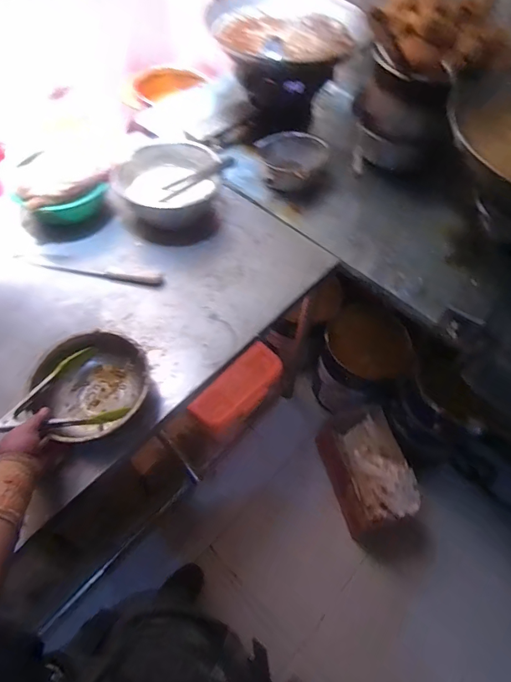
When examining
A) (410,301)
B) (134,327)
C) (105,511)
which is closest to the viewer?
(134,327)

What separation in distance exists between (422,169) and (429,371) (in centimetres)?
68.5

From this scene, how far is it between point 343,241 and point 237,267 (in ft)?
1.057

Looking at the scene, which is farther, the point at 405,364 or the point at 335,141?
the point at 405,364

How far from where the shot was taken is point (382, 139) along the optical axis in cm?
120.5

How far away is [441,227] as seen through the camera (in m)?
1.177

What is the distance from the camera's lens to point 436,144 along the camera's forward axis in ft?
3.829

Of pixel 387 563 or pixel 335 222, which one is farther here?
pixel 387 563

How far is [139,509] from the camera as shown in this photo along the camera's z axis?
1.386m

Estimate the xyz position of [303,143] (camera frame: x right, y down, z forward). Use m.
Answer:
(0.145, -0.592, 1.236)

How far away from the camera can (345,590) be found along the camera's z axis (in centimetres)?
142.4

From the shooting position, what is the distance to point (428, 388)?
1.494 m

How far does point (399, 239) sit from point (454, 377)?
579mm

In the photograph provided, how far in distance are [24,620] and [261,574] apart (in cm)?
75.3

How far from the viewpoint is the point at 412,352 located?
4.947ft

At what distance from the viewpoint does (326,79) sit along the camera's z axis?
1.368 metres

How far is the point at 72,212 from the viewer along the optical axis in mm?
1089

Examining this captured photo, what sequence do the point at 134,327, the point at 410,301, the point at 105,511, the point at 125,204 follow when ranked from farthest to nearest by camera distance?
the point at 105,511 > the point at 125,204 > the point at 410,301 > the point at 134,327

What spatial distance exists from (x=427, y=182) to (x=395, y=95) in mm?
257

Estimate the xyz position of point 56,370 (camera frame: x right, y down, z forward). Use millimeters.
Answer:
(-386, 56, 802)

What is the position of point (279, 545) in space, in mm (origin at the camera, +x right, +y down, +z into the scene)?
(87, 756, 1535)

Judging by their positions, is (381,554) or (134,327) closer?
(134,327)

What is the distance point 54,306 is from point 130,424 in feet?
1.297
